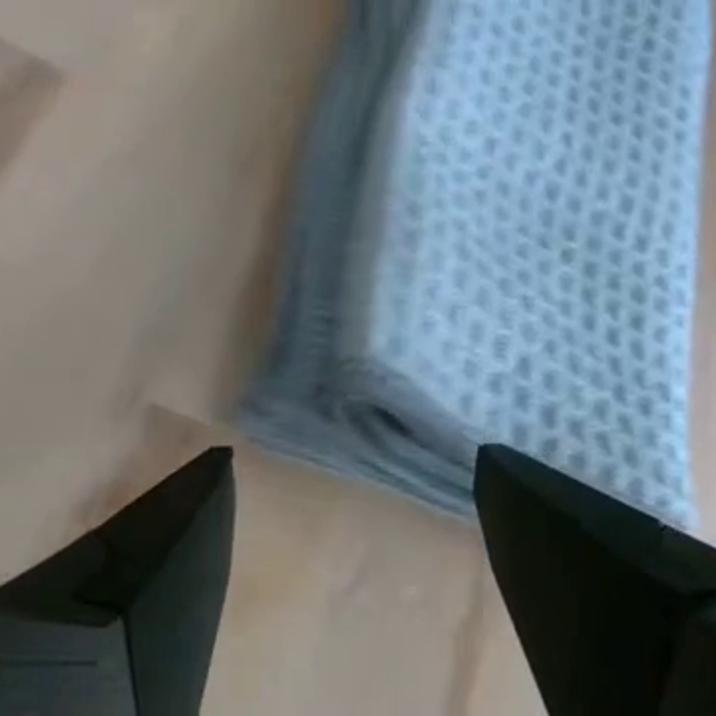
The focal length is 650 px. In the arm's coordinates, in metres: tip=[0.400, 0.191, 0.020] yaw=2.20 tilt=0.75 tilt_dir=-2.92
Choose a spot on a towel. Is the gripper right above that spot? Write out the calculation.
Towel: at (532, 259)
Where the gripper would land: (305, 488)
Error right in the image: about 0.046 m
Error up in the image: about 0.049 m
Image right, in the arm's axes = (cos(yaw), sin(yaw)) = (cos(2.20), sin(2.20)) = (-0.589, 0.808)
Image up, in the arm's axes = (-sin(yaw), cos(yaw)) = (-0.808, -0.589)
Move = error right * image right + error up * image up = 0.046 * (-0.589, 0.808) + 0.049 * (-0.808, -0.589) = (-0.067, 0.008) m
New position = tip + move = (0.400, 0.191) + (-0.067, 0.008) = (0.333, 0.199) m
Length of the move = sqrt((-0.067)^2 + 0.008^2) = 0.067 m
Lined up (within 0.02 m)? 0.067 >= 0.02, so no
